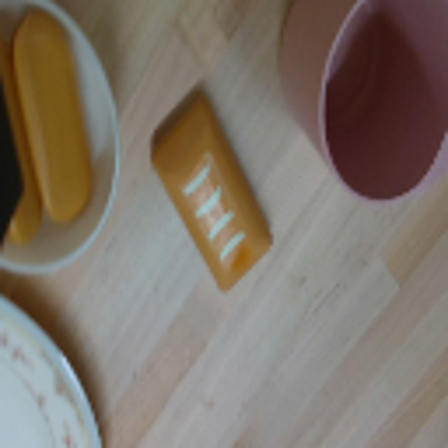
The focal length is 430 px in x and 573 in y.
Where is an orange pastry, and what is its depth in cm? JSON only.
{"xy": [211, 215], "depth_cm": 29.3}
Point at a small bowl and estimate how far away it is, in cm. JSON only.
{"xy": [89, 148], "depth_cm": 29.1}
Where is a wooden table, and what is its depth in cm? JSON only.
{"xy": [351, 334], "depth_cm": 35.4}
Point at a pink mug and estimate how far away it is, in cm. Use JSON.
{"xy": [376, 96], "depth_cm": 31.1}
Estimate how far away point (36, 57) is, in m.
0.257
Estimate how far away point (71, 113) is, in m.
0.274
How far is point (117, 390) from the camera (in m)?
0.345
